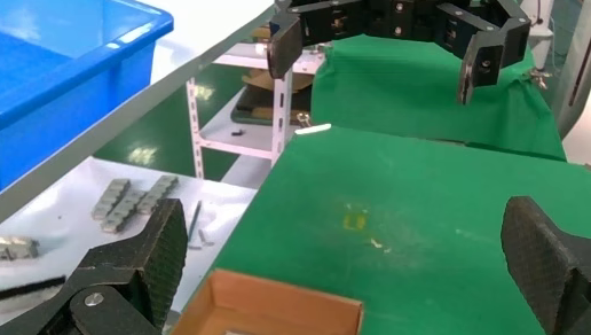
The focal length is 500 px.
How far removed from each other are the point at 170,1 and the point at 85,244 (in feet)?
1.440

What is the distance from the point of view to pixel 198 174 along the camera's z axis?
75.76 inches

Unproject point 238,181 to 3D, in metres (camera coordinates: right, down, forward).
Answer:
(-0.231, 0.060, 2.061)

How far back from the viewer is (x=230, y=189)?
0.998m

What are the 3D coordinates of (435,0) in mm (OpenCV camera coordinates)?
(87, -103, 307)

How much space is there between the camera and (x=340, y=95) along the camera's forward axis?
4.777 ft

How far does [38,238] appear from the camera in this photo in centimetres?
86.2

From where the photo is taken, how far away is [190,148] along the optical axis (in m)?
2.239

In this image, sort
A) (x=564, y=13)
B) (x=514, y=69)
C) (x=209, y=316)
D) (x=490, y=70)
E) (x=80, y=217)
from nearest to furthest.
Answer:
(x=490, y=70) < (x=209, y=316) < (x=80, y=217) < (x=514, y=69) < (x=564, y=13)

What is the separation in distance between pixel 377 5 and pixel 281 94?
1.963 feet

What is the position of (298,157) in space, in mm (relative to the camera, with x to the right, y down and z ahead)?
(6, -17, 899)

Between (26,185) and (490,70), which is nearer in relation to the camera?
(490,70)

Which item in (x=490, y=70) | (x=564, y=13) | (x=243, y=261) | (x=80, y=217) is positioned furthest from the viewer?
(x=564, y=13)

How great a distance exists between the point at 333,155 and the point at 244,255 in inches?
11.98

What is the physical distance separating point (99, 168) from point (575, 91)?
1.657 meters

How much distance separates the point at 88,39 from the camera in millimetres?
465

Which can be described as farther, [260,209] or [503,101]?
[503,101]

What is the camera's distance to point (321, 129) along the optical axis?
0.994 m

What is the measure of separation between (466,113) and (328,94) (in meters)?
0.401

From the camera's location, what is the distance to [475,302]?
620 mm

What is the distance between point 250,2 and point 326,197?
0.315 meters

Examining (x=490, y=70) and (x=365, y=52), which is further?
(x=365, y=52)

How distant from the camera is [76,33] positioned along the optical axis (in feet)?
1.526
